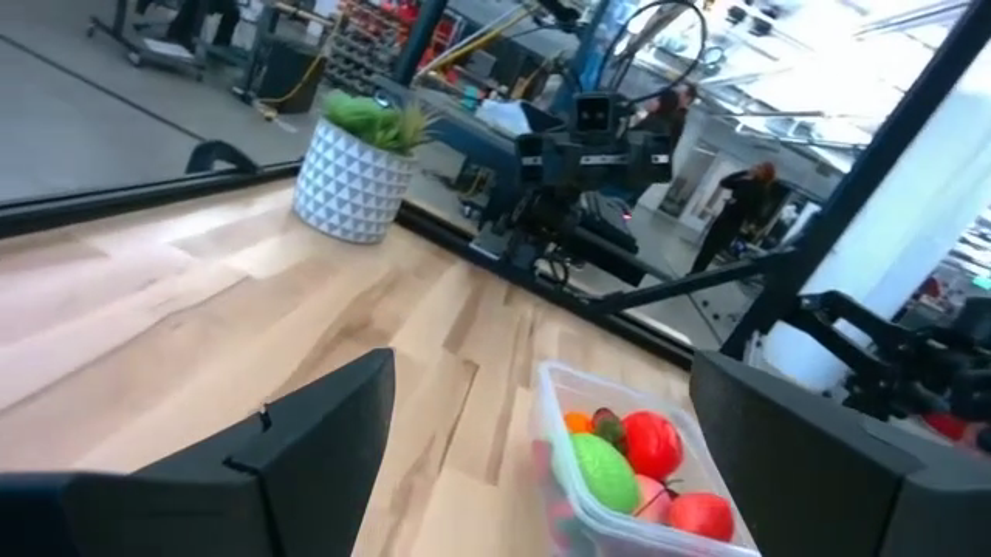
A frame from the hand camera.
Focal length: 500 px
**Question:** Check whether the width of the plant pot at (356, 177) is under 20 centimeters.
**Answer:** Yes.

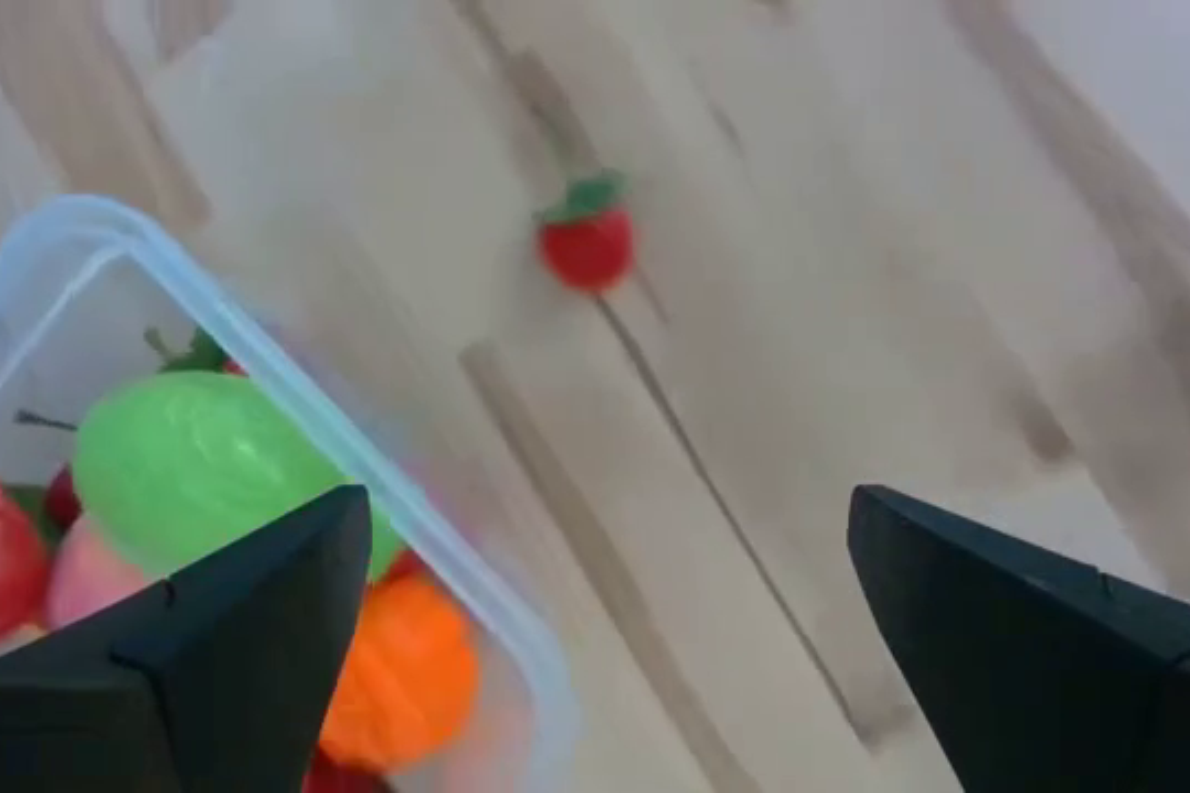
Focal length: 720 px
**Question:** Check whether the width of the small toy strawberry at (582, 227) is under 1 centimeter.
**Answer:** No.

